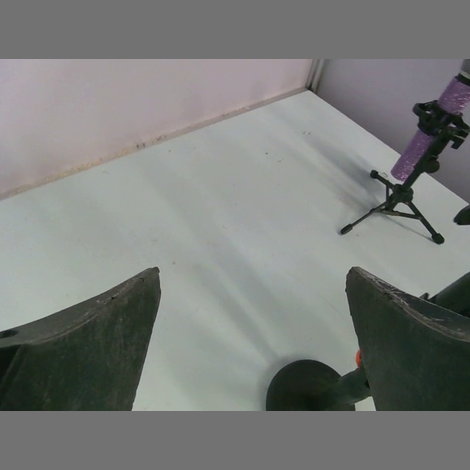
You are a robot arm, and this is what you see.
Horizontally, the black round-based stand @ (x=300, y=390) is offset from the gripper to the right.
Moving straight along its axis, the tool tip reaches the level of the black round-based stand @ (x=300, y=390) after 2.3 cm.
